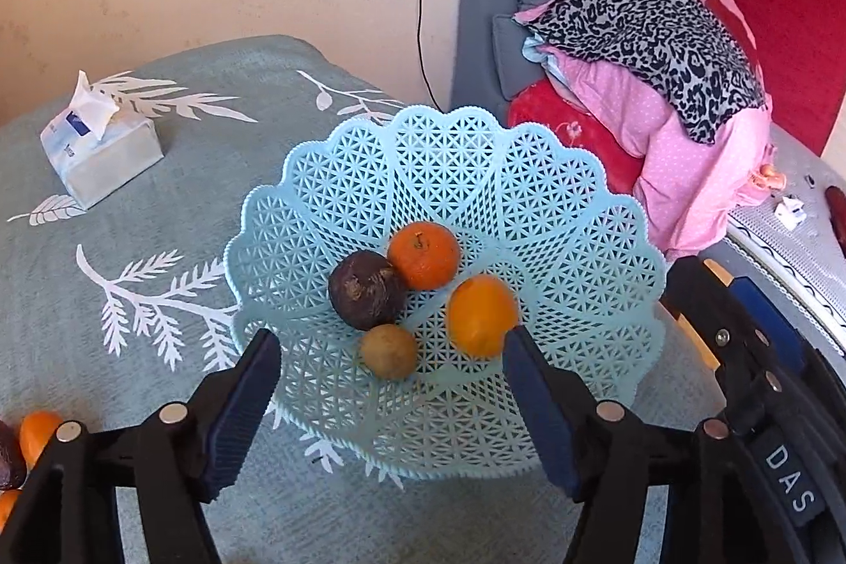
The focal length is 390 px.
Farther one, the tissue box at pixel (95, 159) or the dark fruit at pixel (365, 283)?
tissue box
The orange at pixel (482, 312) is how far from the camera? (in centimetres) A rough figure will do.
18
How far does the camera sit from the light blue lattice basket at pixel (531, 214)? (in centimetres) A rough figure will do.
24
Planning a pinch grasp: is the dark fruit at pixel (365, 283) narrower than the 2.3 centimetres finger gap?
no
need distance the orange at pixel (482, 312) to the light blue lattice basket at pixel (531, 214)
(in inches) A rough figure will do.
4
